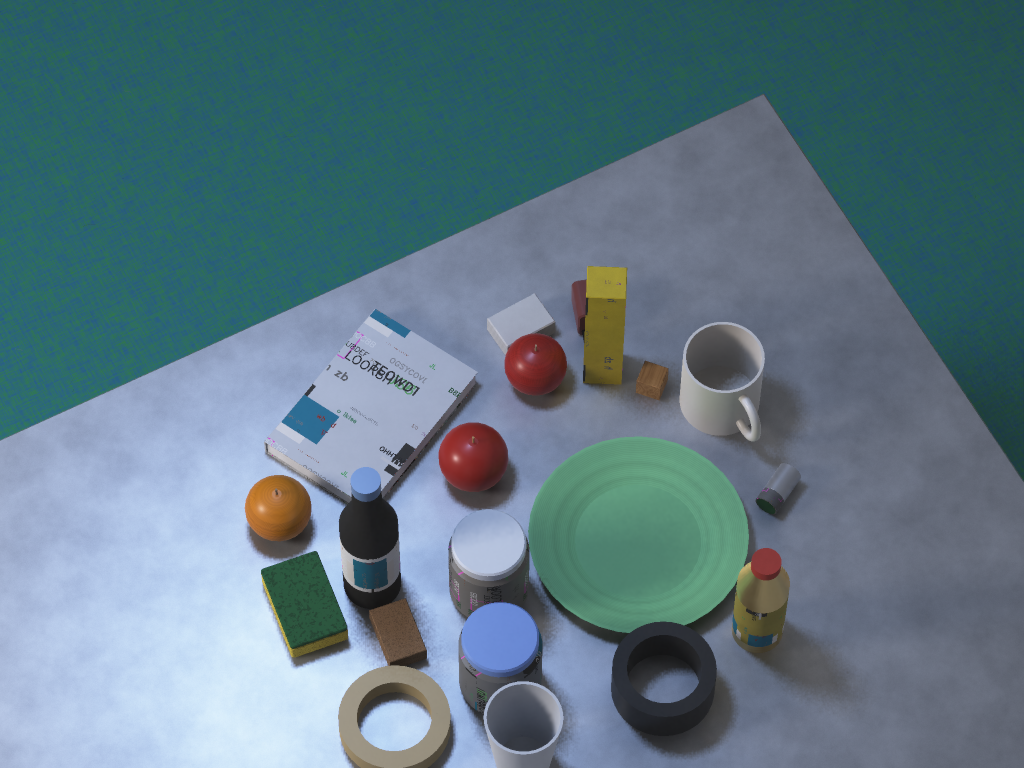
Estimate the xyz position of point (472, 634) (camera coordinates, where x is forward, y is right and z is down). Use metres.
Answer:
(3.914, -0.040, 0.251)

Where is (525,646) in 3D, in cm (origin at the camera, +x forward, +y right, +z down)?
(390.8, 1.3, 26.2)

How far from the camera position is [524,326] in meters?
4.18

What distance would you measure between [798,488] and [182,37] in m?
1.53

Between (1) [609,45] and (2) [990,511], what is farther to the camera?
(1) [609,45]

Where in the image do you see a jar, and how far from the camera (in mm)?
(488,561), 3952 mm

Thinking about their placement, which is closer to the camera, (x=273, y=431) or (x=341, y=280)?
(x=273, y=431)

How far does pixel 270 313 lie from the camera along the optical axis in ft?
16.75

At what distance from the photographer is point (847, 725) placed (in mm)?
3986

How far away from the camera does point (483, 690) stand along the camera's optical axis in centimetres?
393.4

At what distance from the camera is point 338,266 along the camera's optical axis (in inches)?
202.36

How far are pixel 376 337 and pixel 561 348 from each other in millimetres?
200

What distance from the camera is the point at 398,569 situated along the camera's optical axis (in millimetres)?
4013

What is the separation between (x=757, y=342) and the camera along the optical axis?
4.09m

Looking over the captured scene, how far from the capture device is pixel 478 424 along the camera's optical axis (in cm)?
408.7

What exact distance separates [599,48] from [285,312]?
1.21 metres

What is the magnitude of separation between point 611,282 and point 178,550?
532 mm

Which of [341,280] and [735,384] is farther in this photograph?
[341,280]
